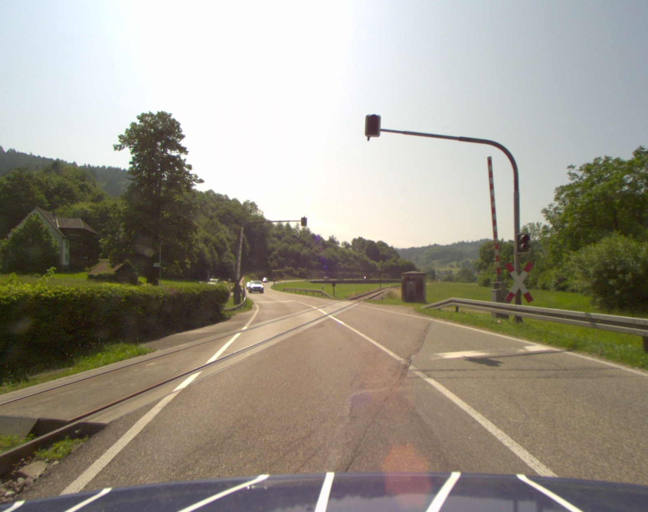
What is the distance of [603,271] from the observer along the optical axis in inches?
857

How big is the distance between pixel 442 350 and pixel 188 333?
871 cm

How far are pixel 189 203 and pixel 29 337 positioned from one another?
2285 inches

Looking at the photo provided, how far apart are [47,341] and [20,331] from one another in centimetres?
71

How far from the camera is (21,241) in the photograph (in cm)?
7187

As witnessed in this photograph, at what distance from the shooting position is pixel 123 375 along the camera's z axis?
6.58 metres

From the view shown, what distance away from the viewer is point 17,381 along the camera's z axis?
22.1ft

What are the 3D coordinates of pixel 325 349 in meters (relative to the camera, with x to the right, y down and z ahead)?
(0.03, 2.23, 8.65)

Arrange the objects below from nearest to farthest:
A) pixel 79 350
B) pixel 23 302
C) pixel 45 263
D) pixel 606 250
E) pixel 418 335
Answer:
pixel 23 302 < pixel 79 350 < pixel 418 335 < pixel 606 250 < pixel 45 263

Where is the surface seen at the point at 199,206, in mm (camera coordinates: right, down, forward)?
(-20014, -7759, 61172)

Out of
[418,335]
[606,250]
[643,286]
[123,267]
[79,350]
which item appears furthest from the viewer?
[123,267]

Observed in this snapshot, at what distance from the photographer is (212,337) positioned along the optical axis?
435 inches

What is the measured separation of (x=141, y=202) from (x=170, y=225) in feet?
30.0

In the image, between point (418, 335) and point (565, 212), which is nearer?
point (418, 335)

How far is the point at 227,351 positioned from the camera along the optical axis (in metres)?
8.77

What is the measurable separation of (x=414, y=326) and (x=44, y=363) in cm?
985

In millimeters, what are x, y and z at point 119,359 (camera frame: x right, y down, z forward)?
(-4408, 2244, 7901)

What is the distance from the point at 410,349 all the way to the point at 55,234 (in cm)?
9178

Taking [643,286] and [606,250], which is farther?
[606,250]

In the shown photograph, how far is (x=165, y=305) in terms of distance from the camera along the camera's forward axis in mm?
11374

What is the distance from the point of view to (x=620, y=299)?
805 inches

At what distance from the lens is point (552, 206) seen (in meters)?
33.3
